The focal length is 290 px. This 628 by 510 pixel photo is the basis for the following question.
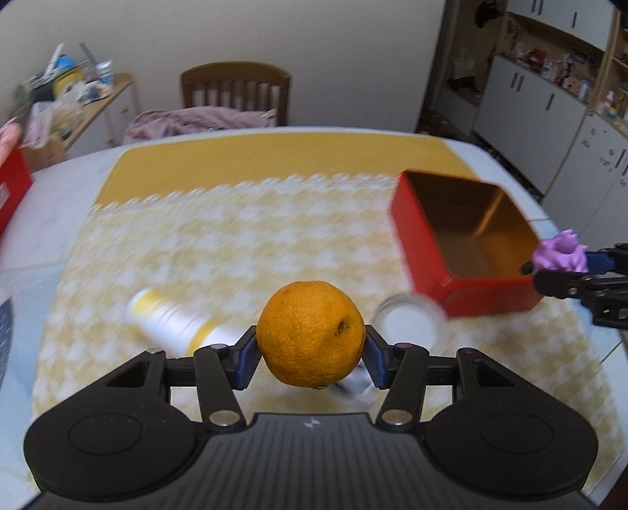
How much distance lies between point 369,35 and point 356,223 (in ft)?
3.467

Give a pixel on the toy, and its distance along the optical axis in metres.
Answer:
(561,253), 0.156 metres

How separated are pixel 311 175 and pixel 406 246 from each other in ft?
0.615

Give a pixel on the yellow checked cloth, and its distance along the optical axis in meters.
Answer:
(236, 243), 0.334 meters

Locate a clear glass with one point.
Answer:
[408, 321]

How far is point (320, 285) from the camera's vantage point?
133 millimetres

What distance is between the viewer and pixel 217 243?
0.333 meters

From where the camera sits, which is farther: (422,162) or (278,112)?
(278,112)

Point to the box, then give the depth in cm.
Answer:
(467, 243), 36.8 cm

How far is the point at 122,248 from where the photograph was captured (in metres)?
0.315

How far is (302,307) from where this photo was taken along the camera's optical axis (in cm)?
12.0

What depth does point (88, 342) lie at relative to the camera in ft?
0.761

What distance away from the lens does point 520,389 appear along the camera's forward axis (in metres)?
0.060

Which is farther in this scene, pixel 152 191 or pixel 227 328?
pixel 152 191

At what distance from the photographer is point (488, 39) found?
1.828 meters

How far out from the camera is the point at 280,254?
0.330 metres

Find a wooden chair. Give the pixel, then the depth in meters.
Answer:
(236, 94), 0.988 meters

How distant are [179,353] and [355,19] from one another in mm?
1262

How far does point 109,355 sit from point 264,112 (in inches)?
33.34

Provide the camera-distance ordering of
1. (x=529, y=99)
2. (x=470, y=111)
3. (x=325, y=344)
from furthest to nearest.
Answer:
(x=470, y=111) → (x=529, y=99) → (x=325, y=344)

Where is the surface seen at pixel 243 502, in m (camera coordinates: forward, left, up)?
(0.036, 0.011, -0.041)

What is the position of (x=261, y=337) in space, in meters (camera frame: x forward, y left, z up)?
(0.123, 0.021, -0.033)
